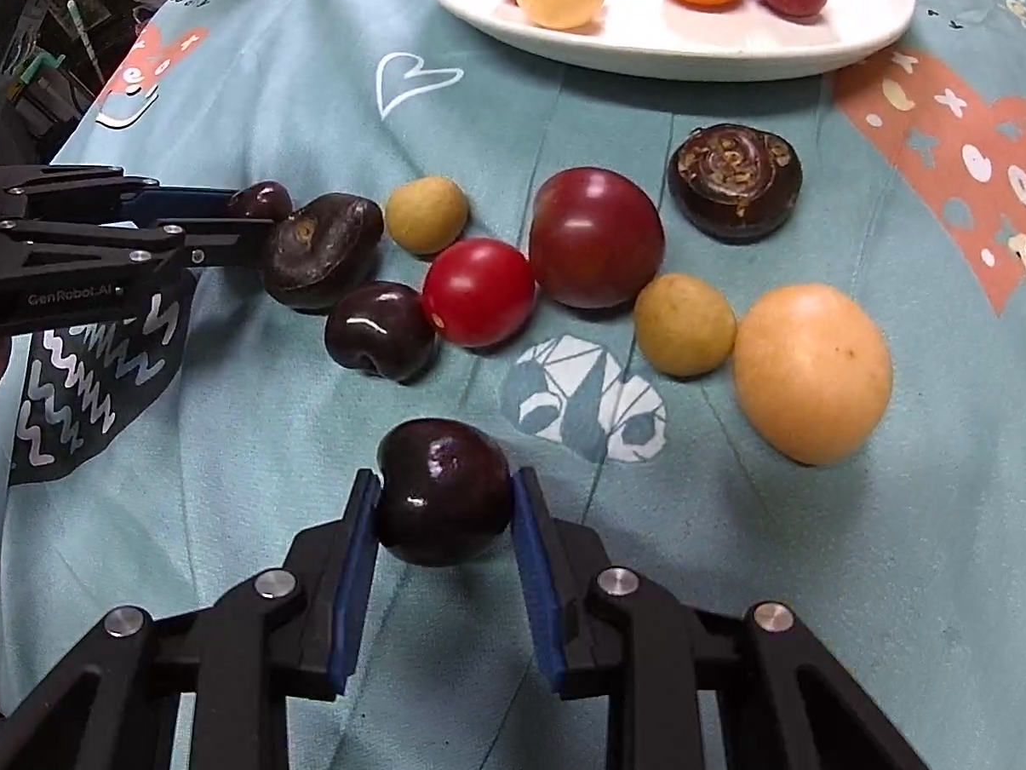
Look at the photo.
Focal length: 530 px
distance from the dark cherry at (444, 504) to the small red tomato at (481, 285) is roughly 0.060 m
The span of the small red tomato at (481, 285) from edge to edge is 0.031 m.
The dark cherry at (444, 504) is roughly 0.029 m across.
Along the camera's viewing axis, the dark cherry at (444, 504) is 0.107 m out.
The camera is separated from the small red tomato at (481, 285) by 0.138 m.
